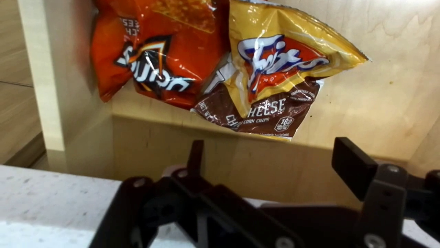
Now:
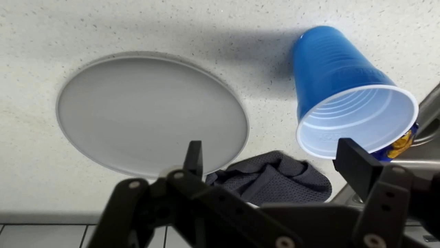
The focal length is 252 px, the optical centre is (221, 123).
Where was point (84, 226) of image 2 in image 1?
out of view
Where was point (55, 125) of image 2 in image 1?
out of view
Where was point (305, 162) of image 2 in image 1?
out of view
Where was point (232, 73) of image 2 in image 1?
out of view
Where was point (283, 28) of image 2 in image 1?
out of view
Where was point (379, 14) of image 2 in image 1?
out of view
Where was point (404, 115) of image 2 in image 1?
out of view
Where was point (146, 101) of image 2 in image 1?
out of view
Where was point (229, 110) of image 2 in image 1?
out of view
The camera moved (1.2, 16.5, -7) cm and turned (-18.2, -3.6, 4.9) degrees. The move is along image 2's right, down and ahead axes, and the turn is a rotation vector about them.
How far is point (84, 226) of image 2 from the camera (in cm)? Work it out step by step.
In image 1: out of view, so can't triangulate
Depth: about 65.5 cm
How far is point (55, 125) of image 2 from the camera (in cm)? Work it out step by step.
In image 1: out of view, so can't triangulate
Depth: about 38.0 cm
